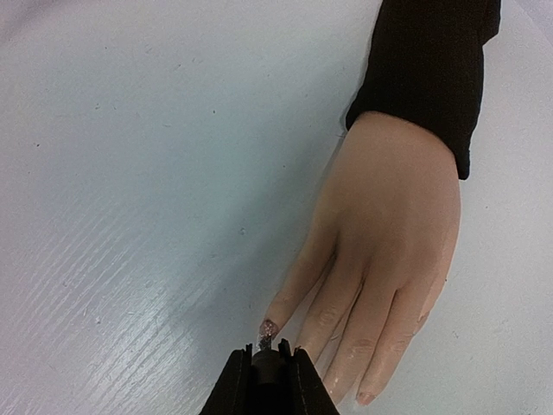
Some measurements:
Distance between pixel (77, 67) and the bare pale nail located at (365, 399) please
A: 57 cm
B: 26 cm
B
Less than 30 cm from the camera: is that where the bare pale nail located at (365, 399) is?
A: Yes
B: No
A
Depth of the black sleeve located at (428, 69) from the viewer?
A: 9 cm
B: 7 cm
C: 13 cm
C
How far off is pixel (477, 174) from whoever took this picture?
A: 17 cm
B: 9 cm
A
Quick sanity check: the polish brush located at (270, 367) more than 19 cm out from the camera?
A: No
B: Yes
A
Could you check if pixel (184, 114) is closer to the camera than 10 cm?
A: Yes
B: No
B
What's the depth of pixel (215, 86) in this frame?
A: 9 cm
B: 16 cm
B
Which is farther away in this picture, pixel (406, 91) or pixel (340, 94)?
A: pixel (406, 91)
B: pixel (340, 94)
B
